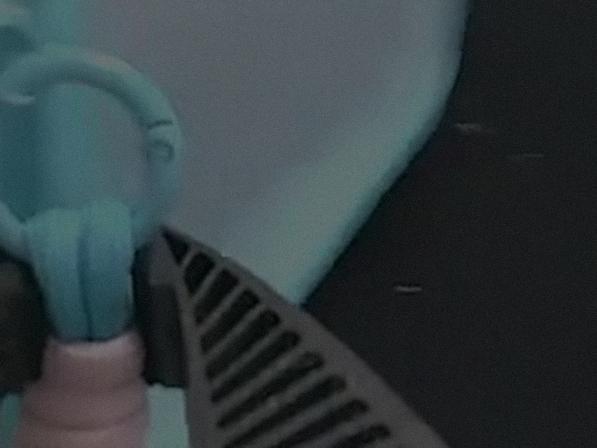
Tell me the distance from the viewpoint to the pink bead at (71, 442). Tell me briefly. 4.9 inches or so.
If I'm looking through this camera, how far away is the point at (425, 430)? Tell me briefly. Somewhere near 3.8 inches.
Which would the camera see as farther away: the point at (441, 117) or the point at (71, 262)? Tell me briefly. The point at (441, 117) is deeper.
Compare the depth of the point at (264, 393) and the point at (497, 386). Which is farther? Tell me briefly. The point at (497, 386) is farther.
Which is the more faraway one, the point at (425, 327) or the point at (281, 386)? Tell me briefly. The point at (425, 327) is farther.
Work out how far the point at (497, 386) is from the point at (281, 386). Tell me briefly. Straight line: 7.5 inches.
